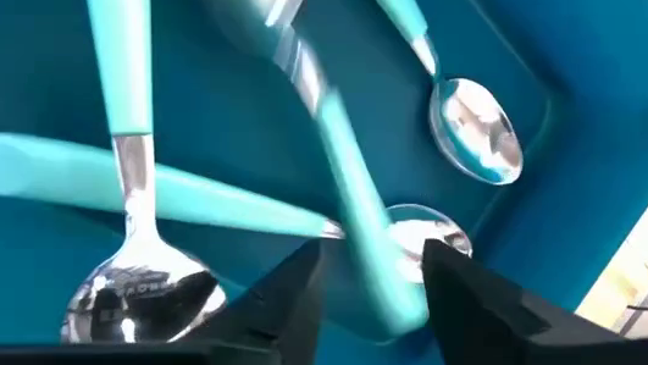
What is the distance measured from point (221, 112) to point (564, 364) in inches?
5.43

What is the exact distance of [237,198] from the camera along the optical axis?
149 mm

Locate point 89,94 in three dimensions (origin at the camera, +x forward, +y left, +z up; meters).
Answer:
(0.141, 0.080, 0.030)

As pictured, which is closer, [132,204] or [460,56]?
[132,204]

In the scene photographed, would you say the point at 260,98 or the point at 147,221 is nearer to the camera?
the point at 147,221

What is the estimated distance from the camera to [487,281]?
0.078 m

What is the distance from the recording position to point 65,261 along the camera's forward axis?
0.502 ft

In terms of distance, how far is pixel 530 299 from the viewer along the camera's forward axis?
0.069m

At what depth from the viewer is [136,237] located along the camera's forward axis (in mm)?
99

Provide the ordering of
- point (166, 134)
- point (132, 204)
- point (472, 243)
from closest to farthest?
point (132, 204) < point (166, 134) < point (472, 243)

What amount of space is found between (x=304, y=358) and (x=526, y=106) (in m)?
0.189

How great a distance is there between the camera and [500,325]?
65mm

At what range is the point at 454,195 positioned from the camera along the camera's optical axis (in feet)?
0.686

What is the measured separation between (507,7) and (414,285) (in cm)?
13.4

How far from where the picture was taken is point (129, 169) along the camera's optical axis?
0.102m

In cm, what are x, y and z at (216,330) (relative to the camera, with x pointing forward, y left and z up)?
(6.0, 1.6, -2.2)

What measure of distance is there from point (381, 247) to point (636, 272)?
247 mm

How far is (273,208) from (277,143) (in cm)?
2.8

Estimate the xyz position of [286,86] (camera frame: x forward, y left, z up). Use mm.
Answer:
(162, 15, 39)

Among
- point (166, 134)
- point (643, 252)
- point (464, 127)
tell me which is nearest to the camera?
point (166, 134)

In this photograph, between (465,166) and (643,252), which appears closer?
(465,166)

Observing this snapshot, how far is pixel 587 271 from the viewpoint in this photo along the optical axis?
0.170 meters

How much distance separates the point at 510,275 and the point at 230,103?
6.08 inches
